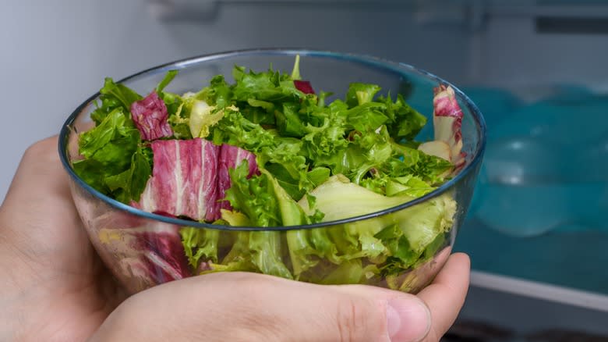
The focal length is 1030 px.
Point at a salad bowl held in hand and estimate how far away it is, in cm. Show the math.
Position in the image: (274, 168)
Opposite edges: (65, 168), (477, 168)
Size in pixels = 477 − 65 = 412 px
Actual size ≈ 17.3 cm
Depth = focal length × actual size / size in pixels = 1030 × 17.3 / 412 = 43.2 cm
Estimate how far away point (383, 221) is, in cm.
38.6
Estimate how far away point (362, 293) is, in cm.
39.7
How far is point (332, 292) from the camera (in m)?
0.391
